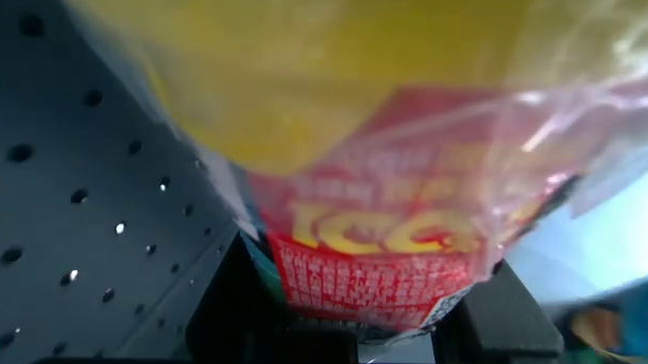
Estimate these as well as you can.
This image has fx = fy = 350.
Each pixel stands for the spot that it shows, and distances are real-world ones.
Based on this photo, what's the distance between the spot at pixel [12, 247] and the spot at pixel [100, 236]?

roughly 2.8 centimeters

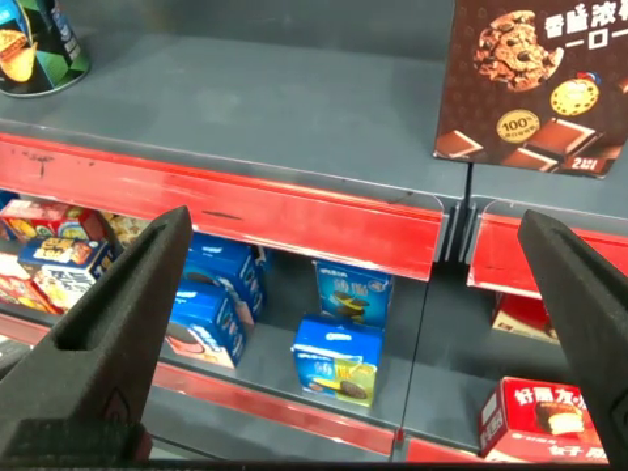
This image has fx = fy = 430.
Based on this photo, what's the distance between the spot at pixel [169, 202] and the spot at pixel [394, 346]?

roughly 42.2 centimeters

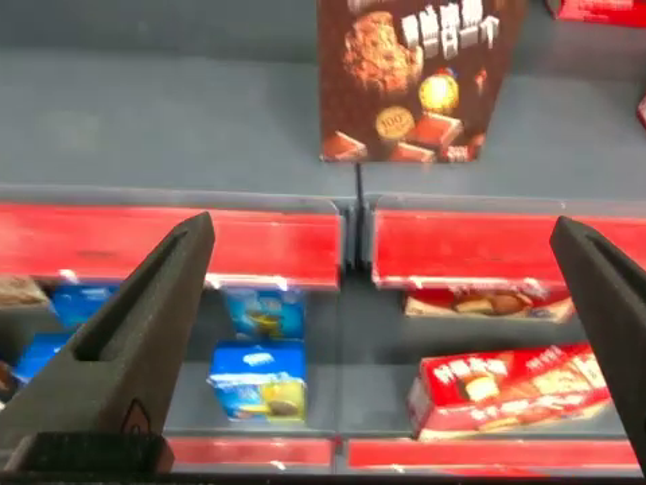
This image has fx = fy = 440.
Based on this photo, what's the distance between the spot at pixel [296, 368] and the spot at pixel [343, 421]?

roughly 14.0 centimeters

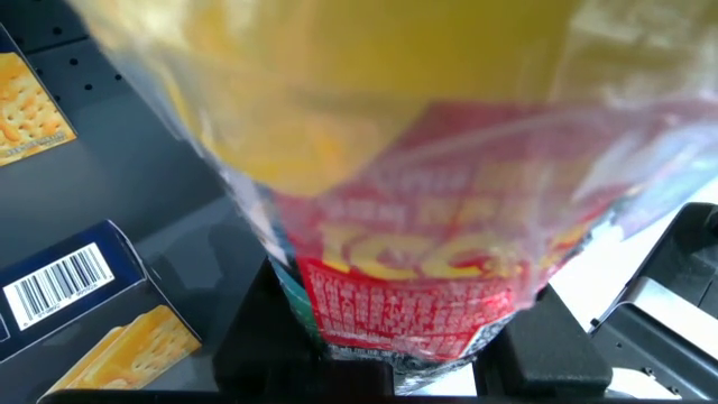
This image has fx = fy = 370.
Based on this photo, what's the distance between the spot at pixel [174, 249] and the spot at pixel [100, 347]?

roughly 11.2 centimeters

